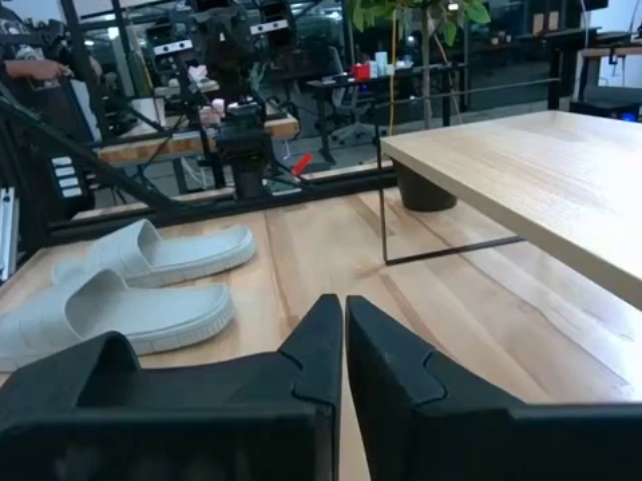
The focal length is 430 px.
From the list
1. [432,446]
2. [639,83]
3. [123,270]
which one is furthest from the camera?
[639,83]

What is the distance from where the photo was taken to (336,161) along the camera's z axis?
14.916 ft

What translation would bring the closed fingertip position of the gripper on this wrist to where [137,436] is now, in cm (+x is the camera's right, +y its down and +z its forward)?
(-2.3, -0.2, -7.5)

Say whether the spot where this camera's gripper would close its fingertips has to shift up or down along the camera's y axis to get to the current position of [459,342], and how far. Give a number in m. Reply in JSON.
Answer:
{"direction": "down", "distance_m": 0.068}

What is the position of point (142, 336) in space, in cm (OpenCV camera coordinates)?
(-16.3, 8.7, 39.1)

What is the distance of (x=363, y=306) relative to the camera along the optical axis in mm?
98

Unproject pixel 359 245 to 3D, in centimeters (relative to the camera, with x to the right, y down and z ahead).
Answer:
(4.9, 0.6, 57.2)

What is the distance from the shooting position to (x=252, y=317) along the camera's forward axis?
0.441 meters

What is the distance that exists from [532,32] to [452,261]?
4791mm

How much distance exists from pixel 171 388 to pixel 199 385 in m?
0.021

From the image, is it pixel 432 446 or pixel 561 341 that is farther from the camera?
pixel 561 341

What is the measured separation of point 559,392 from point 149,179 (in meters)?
1.801

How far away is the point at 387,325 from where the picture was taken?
0.087 m

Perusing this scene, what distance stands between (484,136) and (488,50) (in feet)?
15.350

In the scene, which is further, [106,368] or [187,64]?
[187,64]

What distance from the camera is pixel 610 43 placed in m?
3.632

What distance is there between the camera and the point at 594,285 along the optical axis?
422 mm

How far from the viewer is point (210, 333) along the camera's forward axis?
1.315 ft

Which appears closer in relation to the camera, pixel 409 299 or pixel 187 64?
pixel 409 299

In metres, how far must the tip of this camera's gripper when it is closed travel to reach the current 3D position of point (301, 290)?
0.373

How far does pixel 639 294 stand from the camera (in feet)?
0.528

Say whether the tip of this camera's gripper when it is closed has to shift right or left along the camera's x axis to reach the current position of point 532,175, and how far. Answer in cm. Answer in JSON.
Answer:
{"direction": "right", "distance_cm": 12.8}

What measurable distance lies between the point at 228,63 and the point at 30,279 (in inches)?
16.06

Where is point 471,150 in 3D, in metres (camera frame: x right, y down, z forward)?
(0.124, -0.075, 0.361)

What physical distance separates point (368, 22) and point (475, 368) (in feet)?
1.579

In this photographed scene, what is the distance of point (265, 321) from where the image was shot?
430mm

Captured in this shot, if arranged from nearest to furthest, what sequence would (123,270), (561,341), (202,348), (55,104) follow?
(561,341), (202,348), (123,270), (55,104)
